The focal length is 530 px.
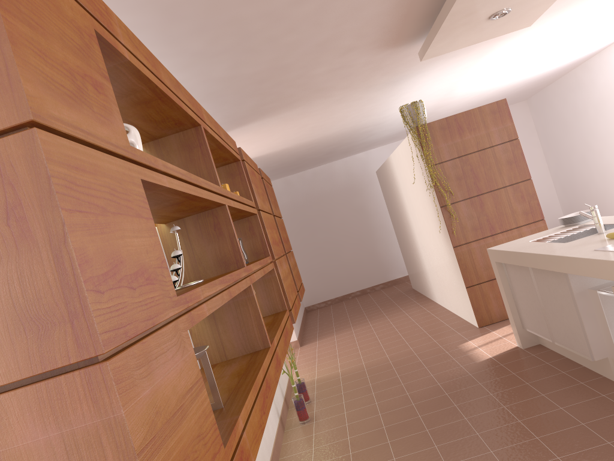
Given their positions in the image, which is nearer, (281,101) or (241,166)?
(241,166)

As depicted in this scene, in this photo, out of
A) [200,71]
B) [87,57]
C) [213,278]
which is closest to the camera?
[87,57]

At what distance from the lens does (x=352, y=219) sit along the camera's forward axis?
9782mm

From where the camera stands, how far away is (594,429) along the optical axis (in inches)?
101

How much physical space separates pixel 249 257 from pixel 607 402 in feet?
6.93

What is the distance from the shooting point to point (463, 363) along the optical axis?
164 inches

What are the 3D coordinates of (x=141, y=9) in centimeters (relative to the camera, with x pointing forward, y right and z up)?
(238, -74, 99)

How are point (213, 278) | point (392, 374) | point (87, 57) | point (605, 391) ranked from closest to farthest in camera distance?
point (87, 57) → point (213, 278) → point (605, 391) → point (392, 374)

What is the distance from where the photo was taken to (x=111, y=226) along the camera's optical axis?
35.4 inches

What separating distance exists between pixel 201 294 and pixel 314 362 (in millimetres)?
4567

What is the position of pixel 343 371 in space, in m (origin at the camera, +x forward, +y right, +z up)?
(5.02, 0.35, -1.33)

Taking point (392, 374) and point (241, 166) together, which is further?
point (392, 374)

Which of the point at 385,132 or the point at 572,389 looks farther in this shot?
the point at 385,132

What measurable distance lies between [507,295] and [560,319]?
0.78 meters

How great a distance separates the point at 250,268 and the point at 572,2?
150 inches

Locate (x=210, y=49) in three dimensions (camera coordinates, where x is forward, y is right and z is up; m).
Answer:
(3.05, -0.55, 1.04)

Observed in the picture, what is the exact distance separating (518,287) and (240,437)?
3058 mm

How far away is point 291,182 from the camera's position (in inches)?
386

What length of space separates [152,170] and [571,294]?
8.54ft

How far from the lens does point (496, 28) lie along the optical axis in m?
3.94

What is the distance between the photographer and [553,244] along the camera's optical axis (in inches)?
131

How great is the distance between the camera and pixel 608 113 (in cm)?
738

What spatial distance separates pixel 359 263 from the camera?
32.1 feet
